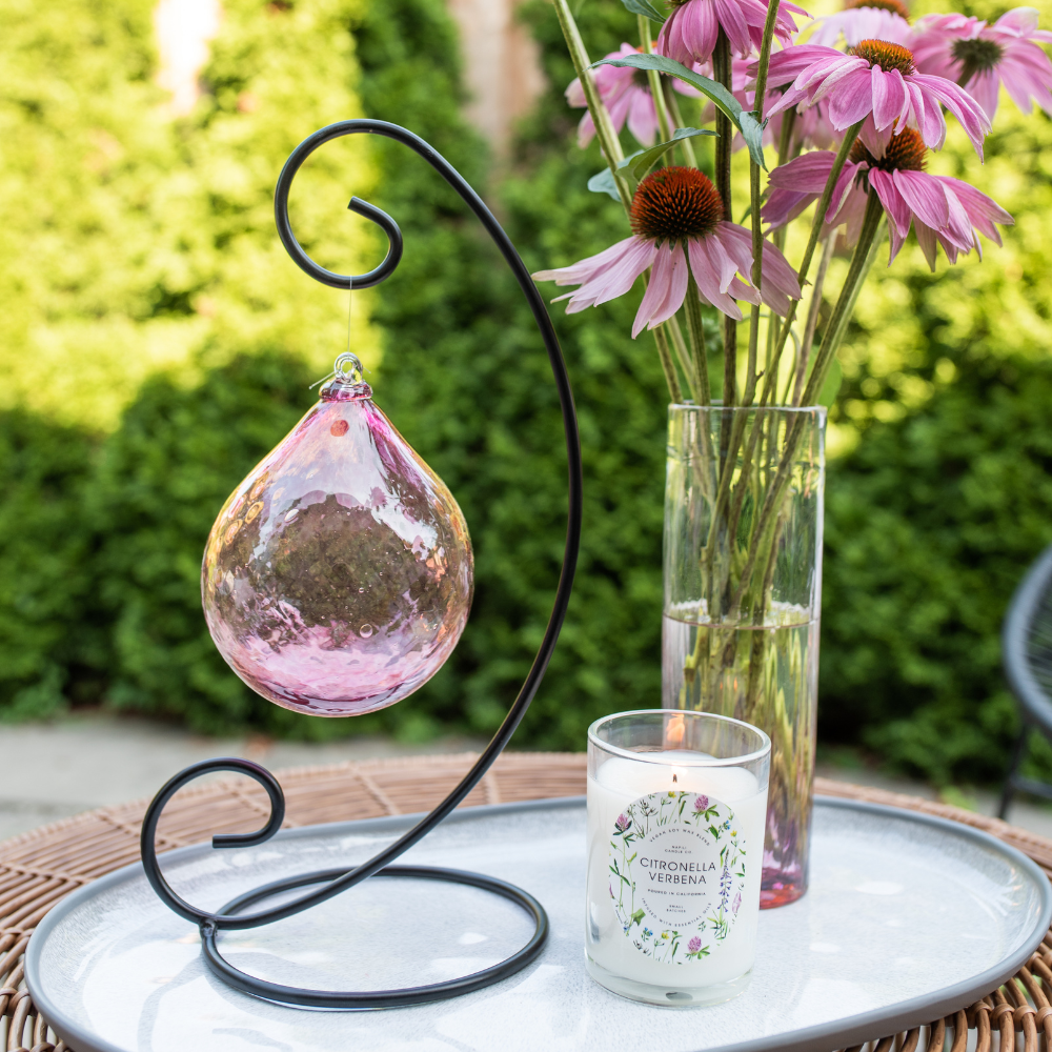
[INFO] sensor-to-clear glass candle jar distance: 0.623 metres
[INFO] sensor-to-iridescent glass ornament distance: 0.623 metres
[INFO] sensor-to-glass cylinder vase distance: 0.706 metres
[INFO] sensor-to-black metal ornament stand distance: 0.689 metres
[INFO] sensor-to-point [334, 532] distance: 0.623 metres
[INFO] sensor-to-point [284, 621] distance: 0.624 metres
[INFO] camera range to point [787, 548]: 0.707 metres
